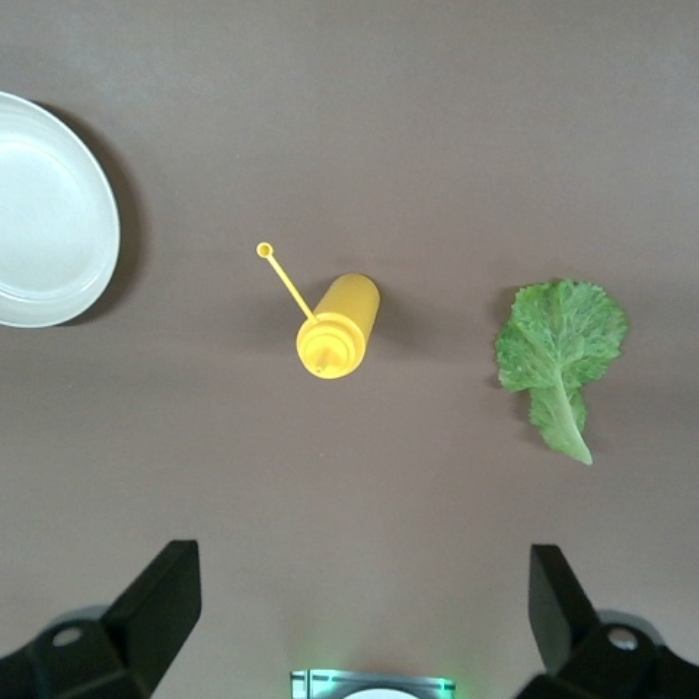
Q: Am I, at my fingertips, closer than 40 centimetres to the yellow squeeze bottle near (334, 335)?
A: Yes.
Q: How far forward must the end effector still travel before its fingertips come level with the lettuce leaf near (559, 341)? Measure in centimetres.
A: 34.6
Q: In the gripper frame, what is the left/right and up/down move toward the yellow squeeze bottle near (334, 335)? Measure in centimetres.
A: 3.6 left; 4.6 up
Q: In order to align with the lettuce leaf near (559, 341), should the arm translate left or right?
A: right
